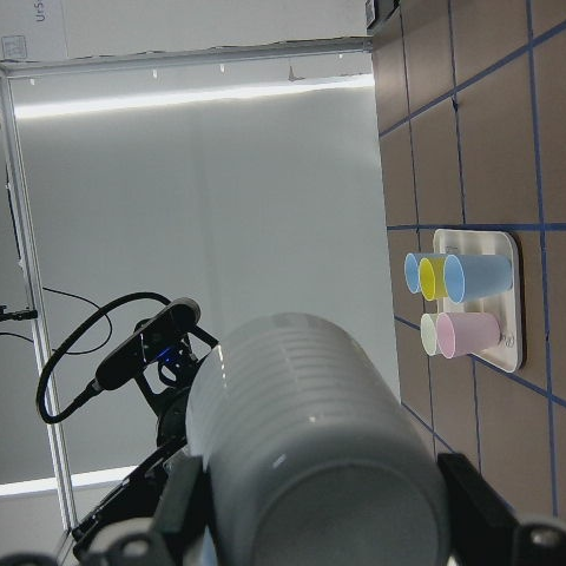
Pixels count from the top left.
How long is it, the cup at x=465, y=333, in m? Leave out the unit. 0.098
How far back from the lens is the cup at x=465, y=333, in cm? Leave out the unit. 87.3
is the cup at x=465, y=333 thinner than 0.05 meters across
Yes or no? no
